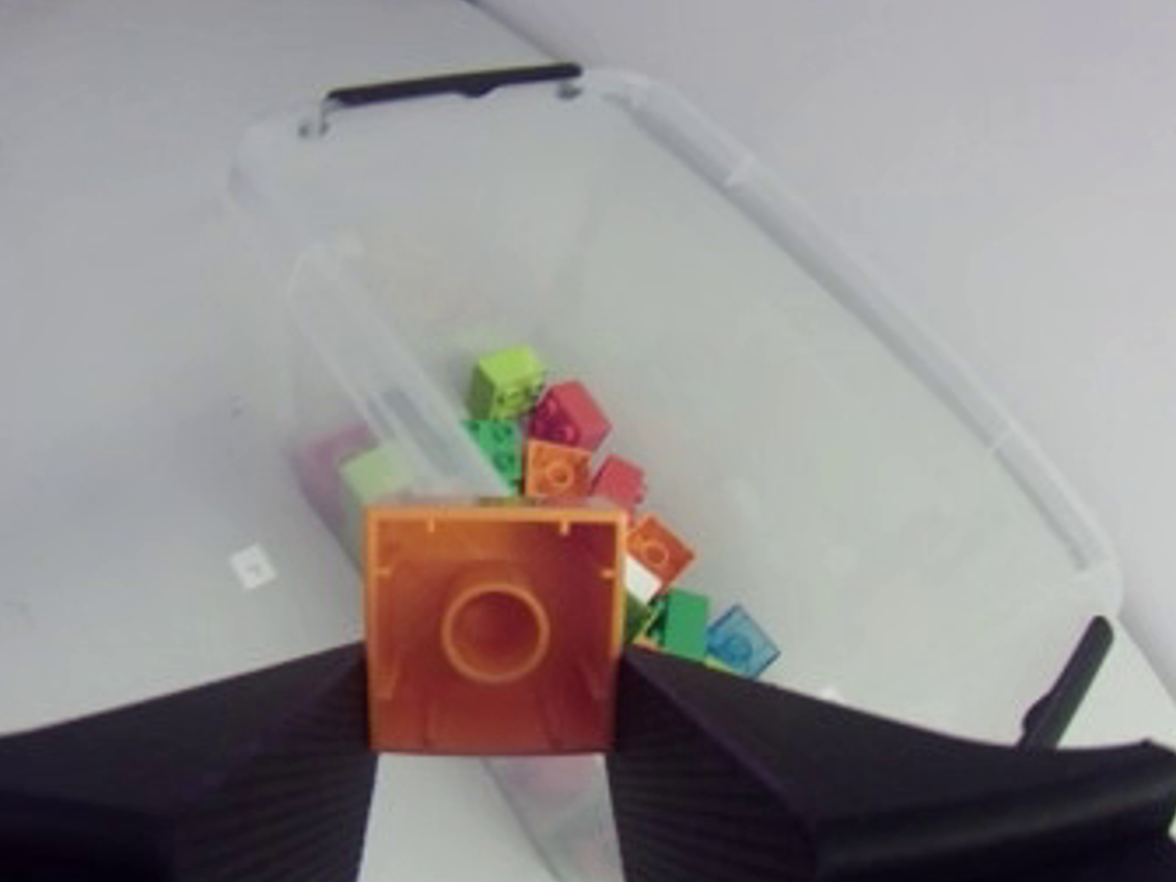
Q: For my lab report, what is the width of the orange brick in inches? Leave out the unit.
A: 1.2
